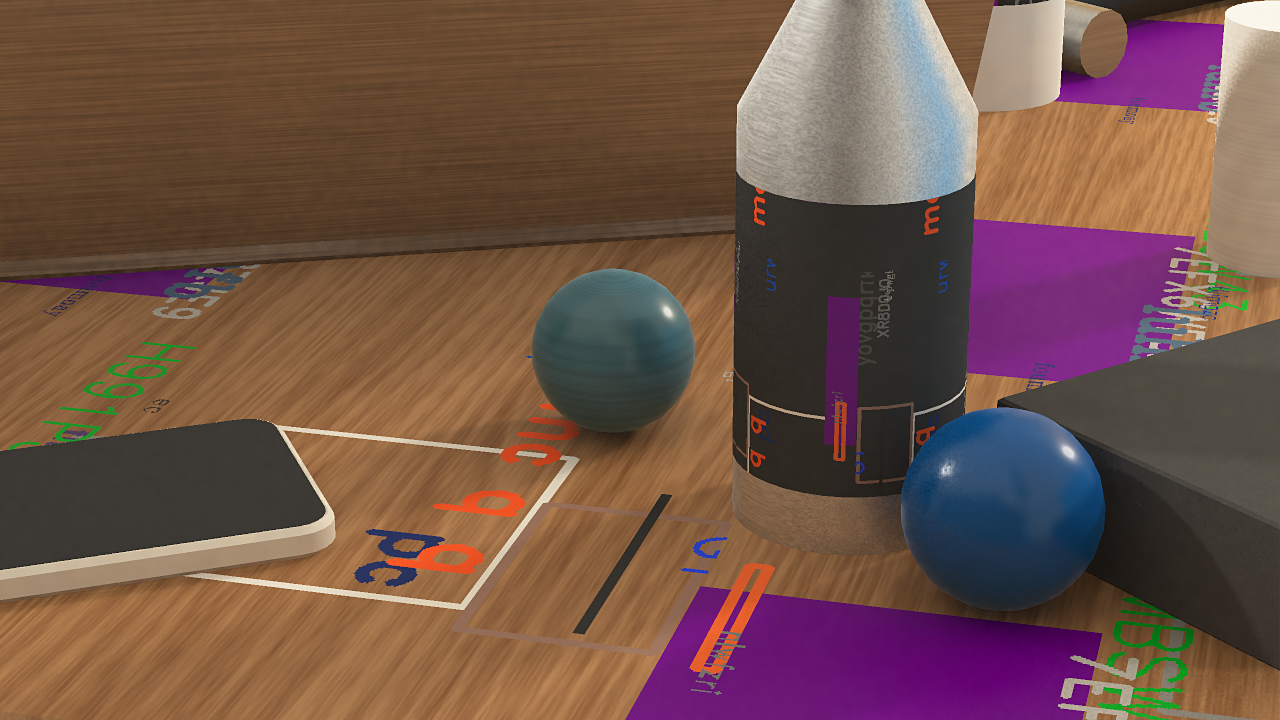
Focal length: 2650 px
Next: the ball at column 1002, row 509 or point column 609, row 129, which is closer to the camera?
ball at column 1002, row 509

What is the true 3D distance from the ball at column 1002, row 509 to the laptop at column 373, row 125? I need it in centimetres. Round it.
29

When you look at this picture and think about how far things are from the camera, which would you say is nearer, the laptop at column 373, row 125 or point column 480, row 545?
point column 480, row 545

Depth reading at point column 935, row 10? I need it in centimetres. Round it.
80

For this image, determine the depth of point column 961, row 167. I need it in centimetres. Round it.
60

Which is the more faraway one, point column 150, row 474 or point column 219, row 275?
point column 219, row 275

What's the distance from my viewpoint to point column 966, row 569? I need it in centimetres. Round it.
58

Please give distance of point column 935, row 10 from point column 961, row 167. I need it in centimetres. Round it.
20

